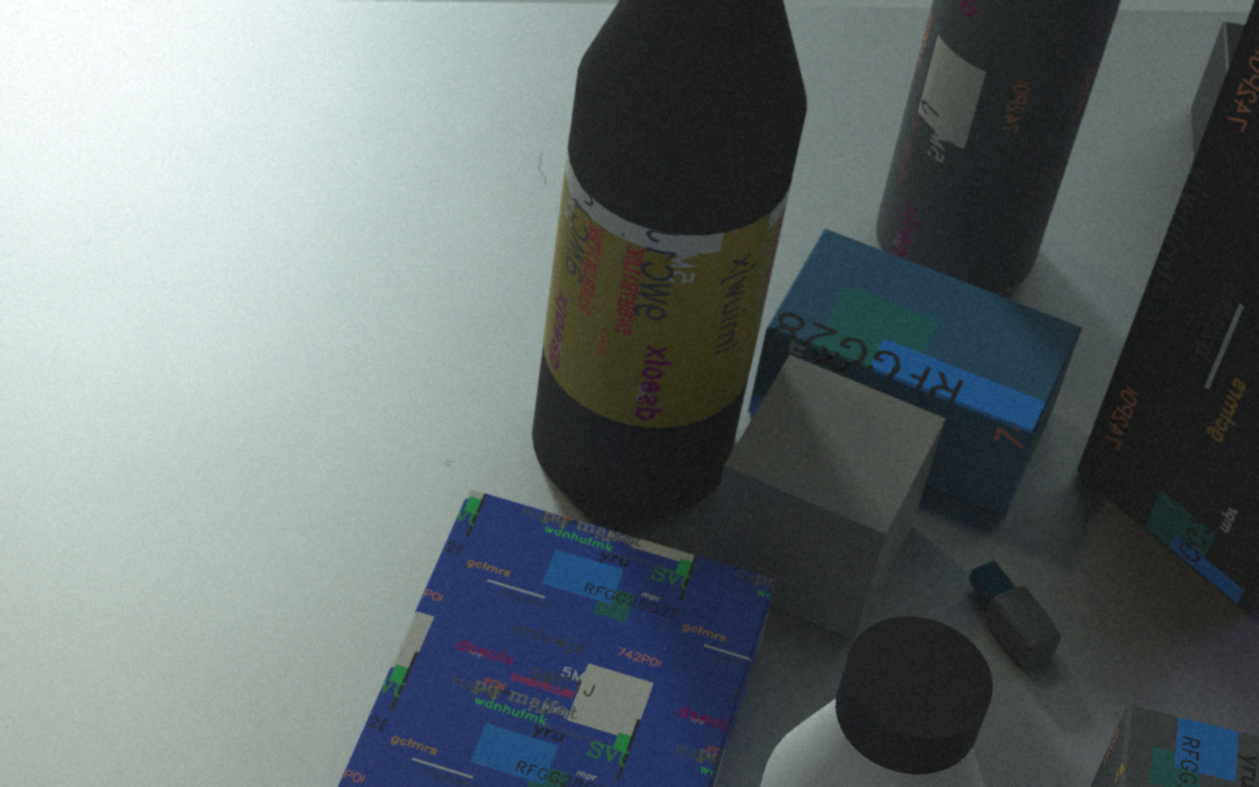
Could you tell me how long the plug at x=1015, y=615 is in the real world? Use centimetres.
3.3 cm
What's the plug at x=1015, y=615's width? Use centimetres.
1.5 cm
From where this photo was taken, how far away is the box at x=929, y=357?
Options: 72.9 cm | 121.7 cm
72.9 cm
